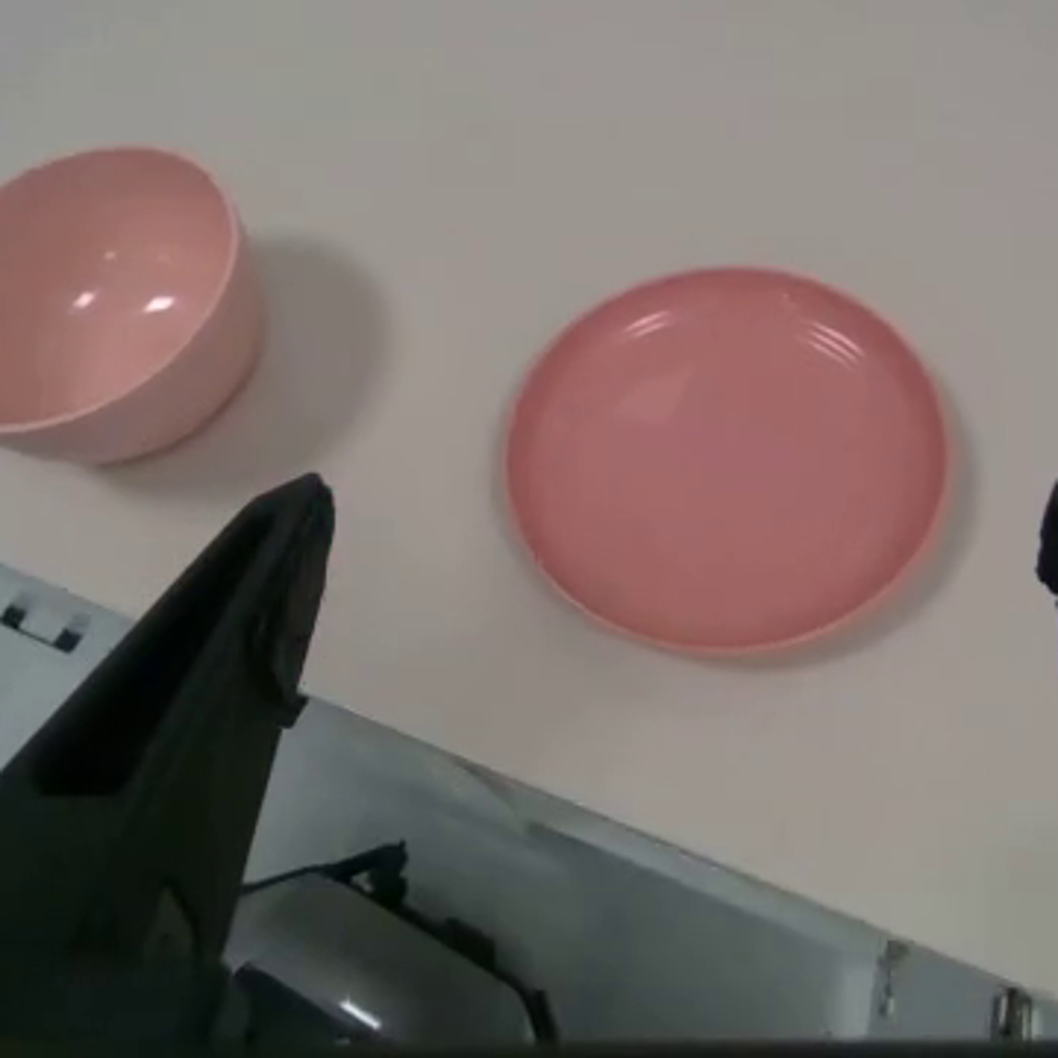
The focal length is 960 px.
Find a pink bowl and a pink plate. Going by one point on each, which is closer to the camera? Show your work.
Pink bowl: pixel (80, 321), depth ≈ 44.1 cm
Pink plate: pixel (727, 430), depth ≈ 39.1 cm
Compare the depths: 39.1 < 44.1
Answer: pink plate
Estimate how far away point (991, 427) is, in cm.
37.5
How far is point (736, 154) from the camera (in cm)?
44.9
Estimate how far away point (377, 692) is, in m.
0.37
